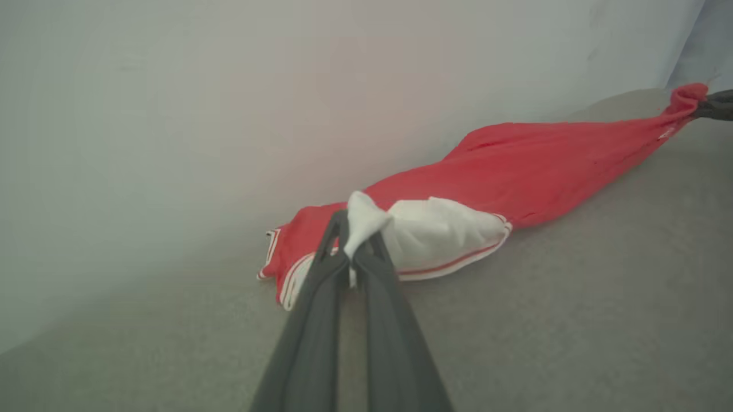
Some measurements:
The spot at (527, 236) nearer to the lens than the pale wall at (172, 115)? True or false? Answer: True.
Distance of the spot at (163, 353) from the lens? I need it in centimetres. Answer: 18.6 cm.
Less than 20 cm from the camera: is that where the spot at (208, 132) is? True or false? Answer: False.
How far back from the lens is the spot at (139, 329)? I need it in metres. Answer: 0.206 m.
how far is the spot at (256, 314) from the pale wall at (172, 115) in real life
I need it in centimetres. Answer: 27.9 cm.
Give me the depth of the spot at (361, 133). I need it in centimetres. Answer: 44.5 cm.
